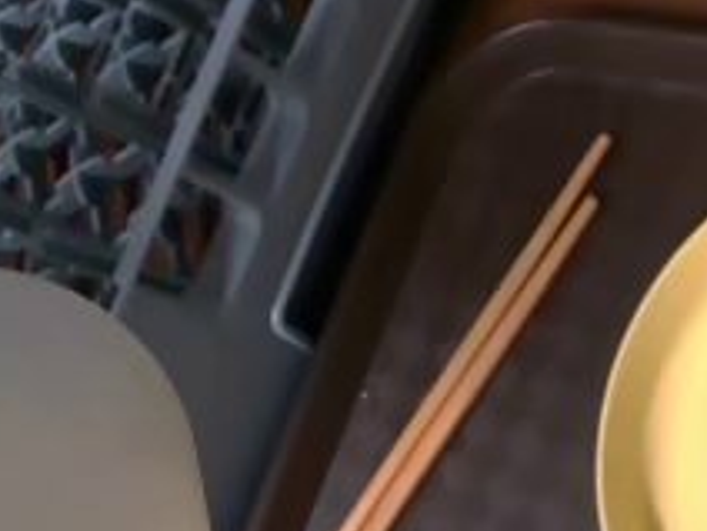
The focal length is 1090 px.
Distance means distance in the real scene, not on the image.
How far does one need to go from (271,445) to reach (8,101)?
23.9 cm

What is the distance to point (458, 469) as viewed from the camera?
0.36 meters

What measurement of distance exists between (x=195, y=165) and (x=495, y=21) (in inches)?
5.17

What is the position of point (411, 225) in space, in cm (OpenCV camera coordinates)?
(1.9, -1.4, 39.2)

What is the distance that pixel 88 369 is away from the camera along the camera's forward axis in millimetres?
116

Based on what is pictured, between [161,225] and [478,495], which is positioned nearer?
[161,225]

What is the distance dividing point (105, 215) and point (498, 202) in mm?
182

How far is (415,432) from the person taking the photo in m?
0.37

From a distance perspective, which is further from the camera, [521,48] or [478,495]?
[521,48]

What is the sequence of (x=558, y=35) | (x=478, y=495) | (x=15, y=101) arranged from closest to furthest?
(x=478, y=495), (x=558, y=35), (x=15, y=101)

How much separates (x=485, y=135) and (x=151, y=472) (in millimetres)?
300

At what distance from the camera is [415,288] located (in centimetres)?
38.7

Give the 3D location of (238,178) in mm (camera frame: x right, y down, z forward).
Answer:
(-38, -28, 352)

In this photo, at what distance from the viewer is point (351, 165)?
38.6 centimetres

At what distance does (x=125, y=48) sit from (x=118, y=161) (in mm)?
52

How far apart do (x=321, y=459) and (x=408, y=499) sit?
0.04 meters

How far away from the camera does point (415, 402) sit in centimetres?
37.5

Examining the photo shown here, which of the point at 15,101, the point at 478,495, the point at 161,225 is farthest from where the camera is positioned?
the point at 15,101

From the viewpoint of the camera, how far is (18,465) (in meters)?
0.08

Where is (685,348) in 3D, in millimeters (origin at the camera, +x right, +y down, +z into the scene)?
(93, 24, 320)

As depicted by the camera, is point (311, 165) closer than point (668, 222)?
No

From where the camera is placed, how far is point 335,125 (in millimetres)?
377

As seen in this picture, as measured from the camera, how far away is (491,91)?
390mm
